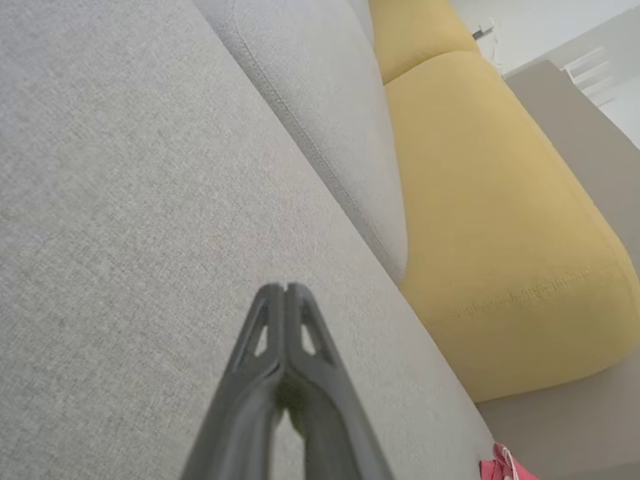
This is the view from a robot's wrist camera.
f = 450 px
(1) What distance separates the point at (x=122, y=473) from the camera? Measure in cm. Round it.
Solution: Around 16 cm.
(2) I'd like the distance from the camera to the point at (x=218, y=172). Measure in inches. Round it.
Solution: It's about 11 in away.
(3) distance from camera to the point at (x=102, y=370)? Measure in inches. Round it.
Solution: Maybe 6 in.
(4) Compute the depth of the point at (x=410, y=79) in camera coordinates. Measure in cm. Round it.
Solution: Its depth is about 156 cm.
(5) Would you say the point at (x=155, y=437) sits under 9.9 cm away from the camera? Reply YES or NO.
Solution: NO
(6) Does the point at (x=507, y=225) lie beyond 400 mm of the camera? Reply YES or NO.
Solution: YES
